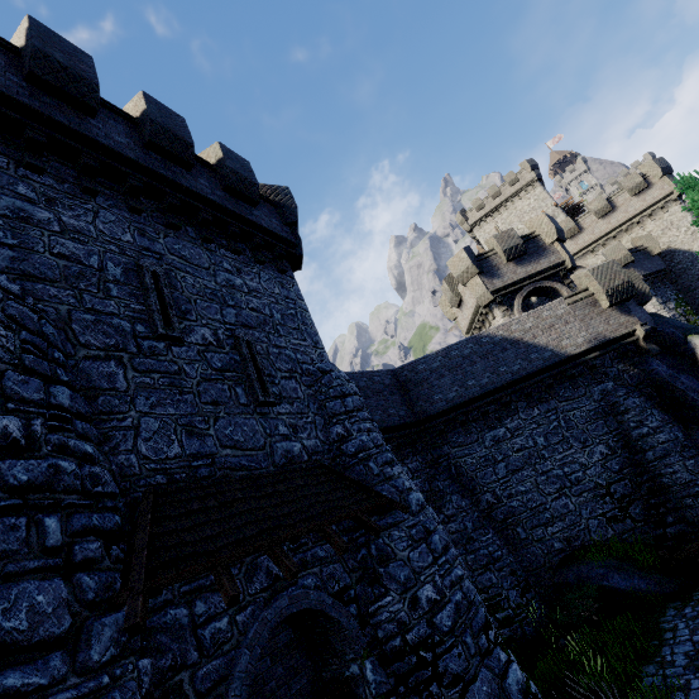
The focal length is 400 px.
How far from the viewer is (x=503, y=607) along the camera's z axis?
43.9 ft

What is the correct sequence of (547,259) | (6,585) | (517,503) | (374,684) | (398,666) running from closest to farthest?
(6,585), (374,684), (398,666), (517,503), (547,259)

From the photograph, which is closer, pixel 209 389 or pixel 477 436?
pixel 209 389

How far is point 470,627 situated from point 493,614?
557cm

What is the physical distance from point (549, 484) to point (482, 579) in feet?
15.8

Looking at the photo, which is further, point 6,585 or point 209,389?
point 209,389

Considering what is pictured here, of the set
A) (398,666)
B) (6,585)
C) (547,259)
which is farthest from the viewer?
(547,259)

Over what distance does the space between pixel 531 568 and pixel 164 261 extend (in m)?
16.2

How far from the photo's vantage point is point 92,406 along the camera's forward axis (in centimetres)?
610

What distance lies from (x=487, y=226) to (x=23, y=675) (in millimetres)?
61917

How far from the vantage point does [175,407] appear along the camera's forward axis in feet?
23.9

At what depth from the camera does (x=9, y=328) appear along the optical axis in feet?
17.8

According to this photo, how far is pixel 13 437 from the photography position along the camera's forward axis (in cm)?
455

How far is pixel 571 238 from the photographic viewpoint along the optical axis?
132 ft

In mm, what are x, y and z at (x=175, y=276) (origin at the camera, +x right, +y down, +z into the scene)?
(-4058, -1690, 9240)

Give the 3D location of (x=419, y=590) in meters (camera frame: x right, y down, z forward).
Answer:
(1.46, 5.13, 8.55)

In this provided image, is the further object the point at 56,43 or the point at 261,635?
the point at 56,43

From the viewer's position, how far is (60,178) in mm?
8115

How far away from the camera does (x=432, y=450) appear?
1716cm

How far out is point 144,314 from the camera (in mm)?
7914

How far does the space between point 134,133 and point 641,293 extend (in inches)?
875

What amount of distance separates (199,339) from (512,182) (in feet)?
189

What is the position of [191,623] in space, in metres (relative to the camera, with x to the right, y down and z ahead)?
(-2.23, 3.86, 5.52)
